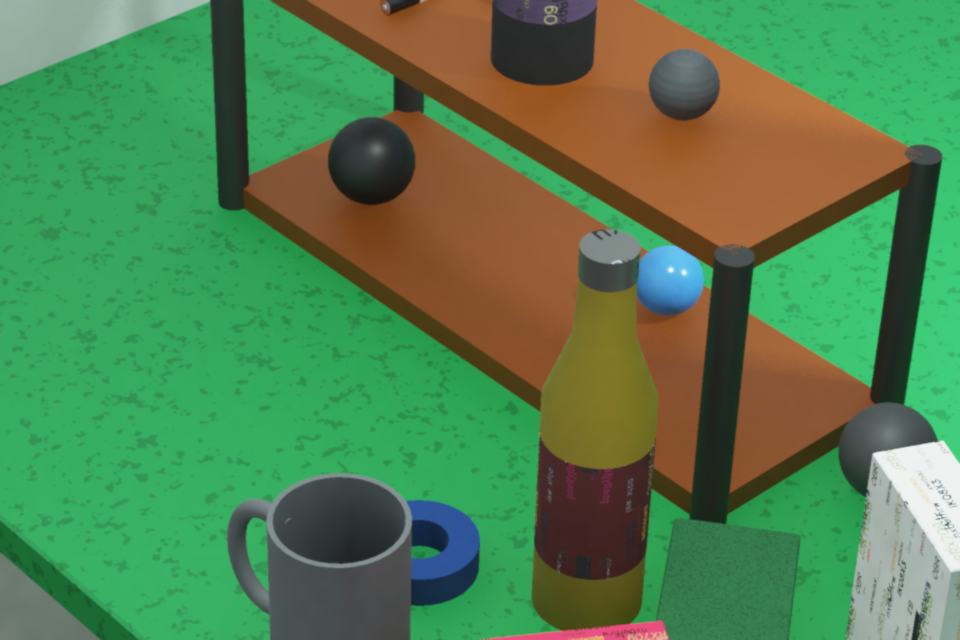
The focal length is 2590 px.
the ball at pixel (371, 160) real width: 0.05 meters.
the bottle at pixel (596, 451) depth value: 1.30 meters.
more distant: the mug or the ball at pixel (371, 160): The ball.
